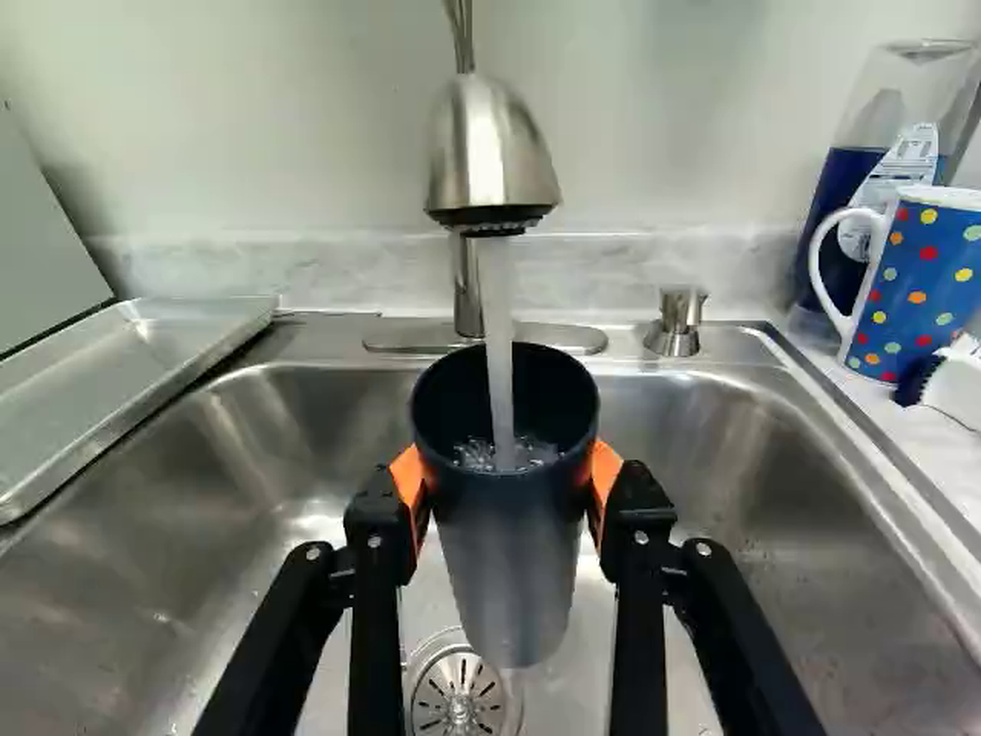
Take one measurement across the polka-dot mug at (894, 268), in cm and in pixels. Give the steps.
Actual span ~ 14.0 cm
Edges: (894, 201), (894, 382)
Span in the image = 382 - 201 = 181 px
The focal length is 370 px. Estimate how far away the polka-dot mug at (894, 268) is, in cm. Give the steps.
Distance from the camera = focal length * actual span / span in the image = 370 * 14.0 / 181 = 28.6 cm
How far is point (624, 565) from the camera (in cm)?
11.5
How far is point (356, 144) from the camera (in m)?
0.39
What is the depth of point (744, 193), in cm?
37.8
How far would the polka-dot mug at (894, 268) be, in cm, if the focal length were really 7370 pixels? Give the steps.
Distance from the camera = focal length * actual span / span in the image = 7370 * 14.0 / 181 = 570.1 cm
